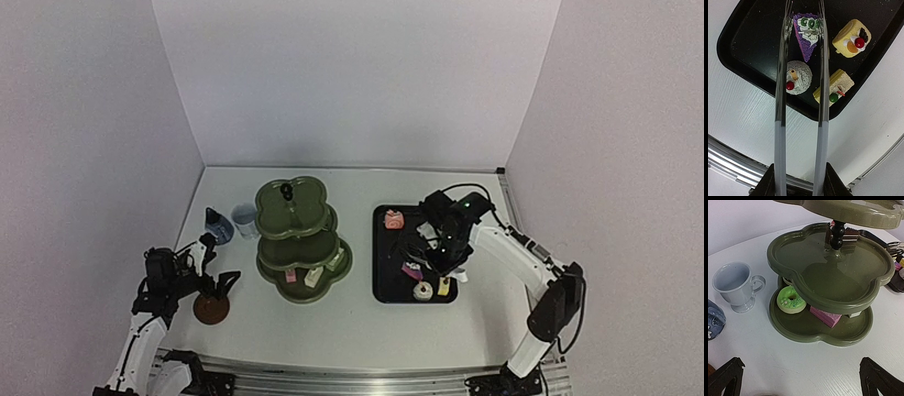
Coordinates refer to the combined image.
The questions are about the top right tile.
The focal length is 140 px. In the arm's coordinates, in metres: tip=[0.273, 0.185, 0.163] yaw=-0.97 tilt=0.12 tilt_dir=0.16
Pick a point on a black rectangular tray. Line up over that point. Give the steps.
Black rectangular tray: at (747, 36)
Going straight down, the gripper lands at: (795, 96)
Error right in the picture ≈ -0.078 m
Error up in the picture ≈ 0.107 m
Picture right, in the arm's axes = (cos(yaw), sin(yaw)) = (cos(-0.97), sin(-0.97)) = (0.565, -0.825)
Picture up, in the arm's axes = (-sin(yaw), cos(yaw)) = (0.825, 0.565)
Move = error right × picture right + error up × picture up = -0.078 × (0.565, -0.825) + 0.107 × (0.825, 0.565) = (0.044, 0.125) m
Target = tip + move = (0.273, 0.185) + (0.044, 0.125) = (0.317, 0.310) m
Distance to move = √(0.044² + 0.125²) = 0.133 m
Lined up before the move (within 0.02 m)? 0.133 ≥ 0.02, so no
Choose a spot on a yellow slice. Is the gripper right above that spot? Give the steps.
Yellow slice: at (835, 87)
Going straight down, the gripper lands at: (795, 96)
Error right in the picture ≈ 0.062 m
Error up in the picture ≈ 0.023 m
Picture right, in the arm's axes = (cos(yaw), sin(yaw)) = (cos(-0.97), sin(-0.97)) = (0.565, -0.825)
Picture up, in the arm's axes = (-sin(yaw), cos(yaw)) = (0.825, 0.565)
Move = error right × picture right + error up × picture up = 0.062 × (0.565, -0.825) + 0.023 × (0.825, 0.565) = (0.054, -0.038) m
Target = tip + move = (0.273, 0.185) + (0.054, -0.038) = (0.327, 0.147) m
Distance to move = √(0.054² + (-0.038)²) = 0.066 m
Lined up (within 0.02 m)? 0.066 ≥ 0.02, so no
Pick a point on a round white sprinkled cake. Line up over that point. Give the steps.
Round white sprinkled cake: at (798, 76)
Going straight down, the gripper lands at: (795, 96)
Error right in the picture ≈ 0.005 m
Error up in the picture ≈ 0.040 m
Picture right, in the arm's axes = (cos(yaw), sin(yaw)) = (cos(-0.97), sin(-0.97)) = (0.565, -0.825)
Picture up, in the arm's axes = (-sin(yaw), cos(yaw)) = (0.825, 0.565)
Move = error right × picture right + error up × picture up = 0.005 × (0.565, -0.825) + 0.040 × (0.825, 0.565) = (0.036, 0.018) m
Target = tip + move = (0.273, 0.185) + (0.036, 0.018) = (0.309, 0.203) m
Distance to move = √(0.036² + 0.018²) = 0.040 m
Lined up before the move (within 0.02 m)? 0.040 ≥ 0.02, so no
